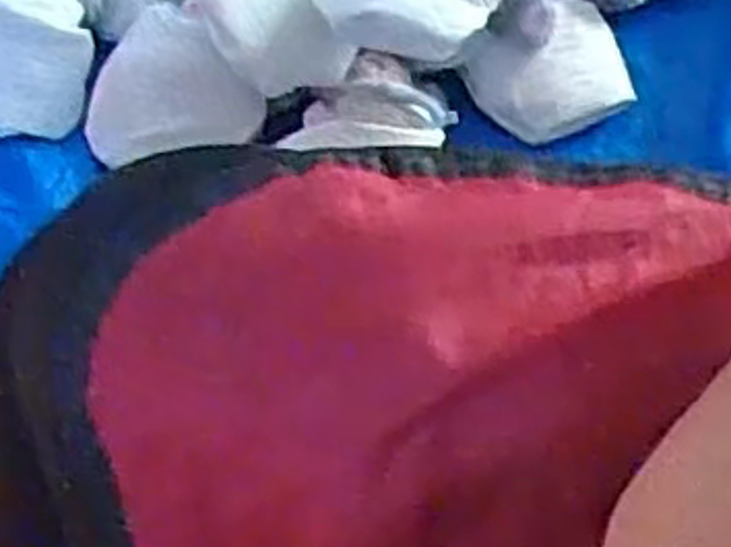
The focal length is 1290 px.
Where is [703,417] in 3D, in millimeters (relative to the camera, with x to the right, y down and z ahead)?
(82, 35, 310)

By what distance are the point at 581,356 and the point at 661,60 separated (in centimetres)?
68.4

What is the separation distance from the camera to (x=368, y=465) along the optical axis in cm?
35.6

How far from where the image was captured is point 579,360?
354 mm

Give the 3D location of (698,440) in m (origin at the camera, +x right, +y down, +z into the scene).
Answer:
(0.080, 0.040, 0.307)

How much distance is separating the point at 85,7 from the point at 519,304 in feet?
2.307

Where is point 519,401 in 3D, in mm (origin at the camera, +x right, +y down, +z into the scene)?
(42, 35, 354)

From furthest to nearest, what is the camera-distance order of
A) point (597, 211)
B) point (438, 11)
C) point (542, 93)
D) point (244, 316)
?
point (542, 93)
point (438, 11)
point (597, 211)
point (244, 316)

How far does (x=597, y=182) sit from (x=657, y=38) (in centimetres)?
63.3

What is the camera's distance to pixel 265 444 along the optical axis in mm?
365

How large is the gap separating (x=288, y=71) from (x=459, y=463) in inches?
23.00

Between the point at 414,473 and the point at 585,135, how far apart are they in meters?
0.671

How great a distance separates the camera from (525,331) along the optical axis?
354mm

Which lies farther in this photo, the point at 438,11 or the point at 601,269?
the point at 438,11

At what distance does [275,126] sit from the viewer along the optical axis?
0.925 meters

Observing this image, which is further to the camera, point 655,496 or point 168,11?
point 168,11

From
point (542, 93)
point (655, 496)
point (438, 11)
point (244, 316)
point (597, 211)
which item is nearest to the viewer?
point (655, 496)

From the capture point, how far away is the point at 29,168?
94.2cm

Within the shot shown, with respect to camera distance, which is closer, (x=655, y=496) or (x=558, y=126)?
(x=655, y=496)

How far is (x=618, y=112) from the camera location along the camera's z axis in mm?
981

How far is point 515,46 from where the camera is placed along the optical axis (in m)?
0.942

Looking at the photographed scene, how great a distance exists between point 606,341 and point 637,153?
26.22 inches

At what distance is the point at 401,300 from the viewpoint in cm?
35.5
